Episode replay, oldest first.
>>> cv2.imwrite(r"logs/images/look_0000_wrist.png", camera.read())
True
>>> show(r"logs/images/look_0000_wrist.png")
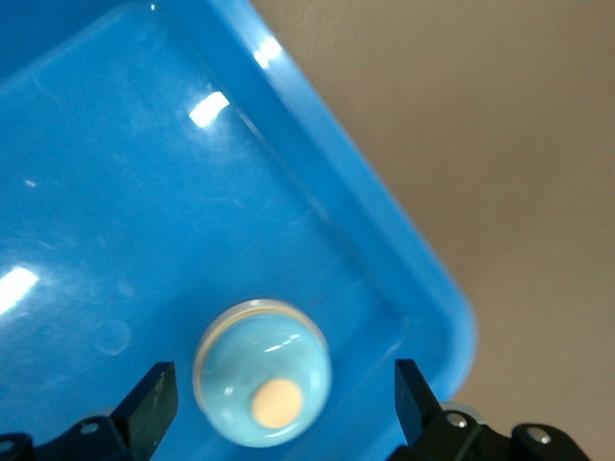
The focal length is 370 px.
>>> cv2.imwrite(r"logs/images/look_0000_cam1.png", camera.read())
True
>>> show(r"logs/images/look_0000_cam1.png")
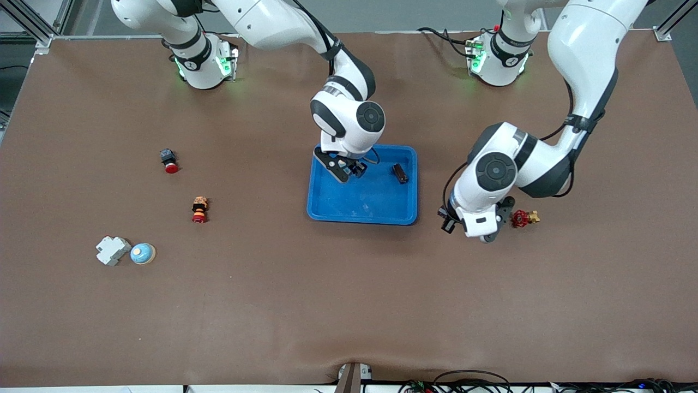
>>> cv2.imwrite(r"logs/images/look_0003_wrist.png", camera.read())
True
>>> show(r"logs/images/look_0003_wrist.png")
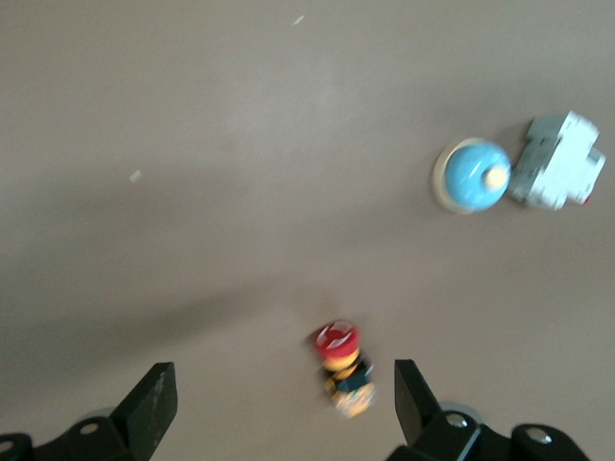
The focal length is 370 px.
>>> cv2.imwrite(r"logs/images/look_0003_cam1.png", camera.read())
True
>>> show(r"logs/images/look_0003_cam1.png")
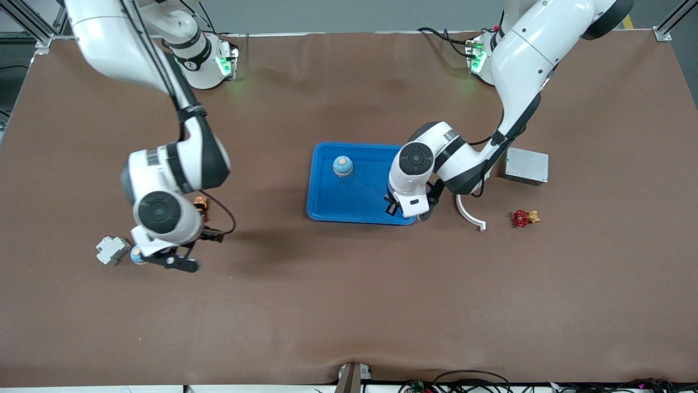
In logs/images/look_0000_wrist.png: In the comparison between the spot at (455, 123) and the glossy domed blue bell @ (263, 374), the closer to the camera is the glossy domed blue bell @ (263, 374).
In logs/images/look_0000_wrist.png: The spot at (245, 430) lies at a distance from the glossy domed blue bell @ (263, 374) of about 2.6 cm.
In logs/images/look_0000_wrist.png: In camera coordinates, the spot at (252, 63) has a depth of 15.3 cm.
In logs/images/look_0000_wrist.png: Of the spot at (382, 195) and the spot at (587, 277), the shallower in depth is the spot at (382, 195).
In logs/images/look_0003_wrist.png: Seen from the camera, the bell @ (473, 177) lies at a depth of 30.9 cm.
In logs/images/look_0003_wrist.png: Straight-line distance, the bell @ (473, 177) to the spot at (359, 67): 13.0 cm.
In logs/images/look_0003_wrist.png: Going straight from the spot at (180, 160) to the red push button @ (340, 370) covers 21.5 cm.
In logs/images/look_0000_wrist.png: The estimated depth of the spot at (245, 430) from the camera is 16.0 cm.
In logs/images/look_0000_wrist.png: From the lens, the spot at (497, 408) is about 23.9 cm away.
